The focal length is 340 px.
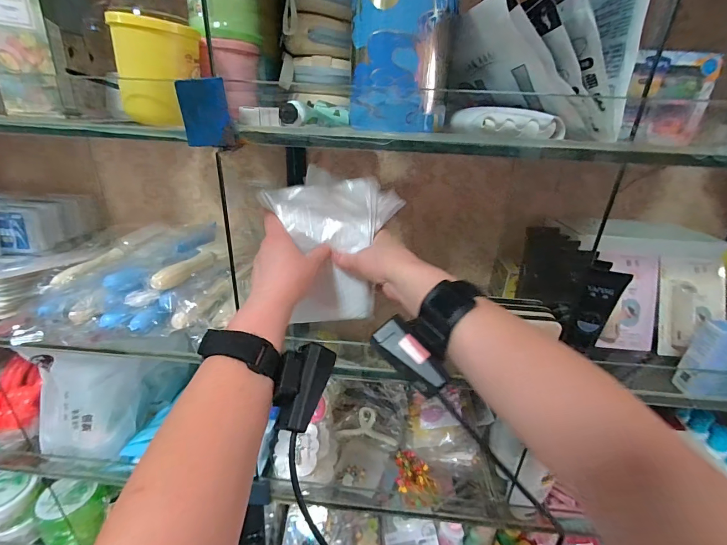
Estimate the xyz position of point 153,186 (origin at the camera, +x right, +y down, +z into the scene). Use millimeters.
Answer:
(-357, -147, 585)

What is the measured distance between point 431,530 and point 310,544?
23.0cm

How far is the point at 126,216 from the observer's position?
633 millimetres

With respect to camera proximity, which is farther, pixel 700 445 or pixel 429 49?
pixel 700 445

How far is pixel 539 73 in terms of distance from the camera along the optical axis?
0.277 meters

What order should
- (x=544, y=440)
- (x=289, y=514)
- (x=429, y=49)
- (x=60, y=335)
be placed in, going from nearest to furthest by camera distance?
(x=544, y=440) < (x=429, y=49) < (x=60, y=335) < (x=289, y=514)

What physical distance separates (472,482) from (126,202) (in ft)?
2.483

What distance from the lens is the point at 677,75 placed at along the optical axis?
1.228ft

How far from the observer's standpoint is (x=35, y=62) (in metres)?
0.364

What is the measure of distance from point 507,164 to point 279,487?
60.0 cm

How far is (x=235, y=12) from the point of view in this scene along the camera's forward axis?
0.374m

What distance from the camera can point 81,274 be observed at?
42.5 cm

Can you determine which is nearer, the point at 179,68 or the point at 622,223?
the point at 179,68

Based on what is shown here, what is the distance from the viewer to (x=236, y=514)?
0.665 ft

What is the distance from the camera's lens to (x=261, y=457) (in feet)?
1.741

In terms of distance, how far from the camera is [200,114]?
0.964 ft

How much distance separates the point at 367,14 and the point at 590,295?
0.338m

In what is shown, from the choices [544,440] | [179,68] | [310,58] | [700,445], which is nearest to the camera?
[544,440]

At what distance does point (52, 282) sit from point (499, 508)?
0.682m

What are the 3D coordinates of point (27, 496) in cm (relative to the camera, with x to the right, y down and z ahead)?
(-62.6, 41.8, 64.1)

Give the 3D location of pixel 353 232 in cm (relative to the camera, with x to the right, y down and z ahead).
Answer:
(-1.2, -4.8, 41.1)

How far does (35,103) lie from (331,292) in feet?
1.253
